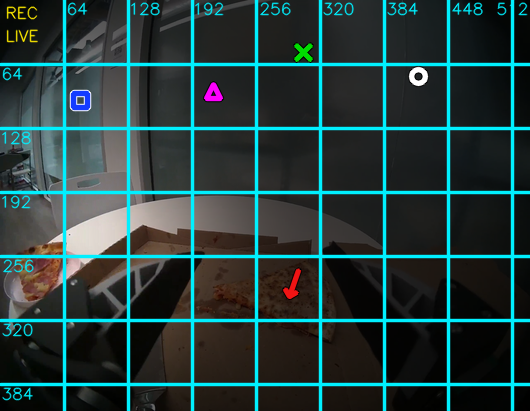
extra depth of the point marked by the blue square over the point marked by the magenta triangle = 26 in
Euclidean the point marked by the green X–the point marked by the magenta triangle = 19 in
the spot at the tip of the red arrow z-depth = 13 in
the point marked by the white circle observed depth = 24 in
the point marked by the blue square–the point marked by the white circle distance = 104 in
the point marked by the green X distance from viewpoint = 30 in
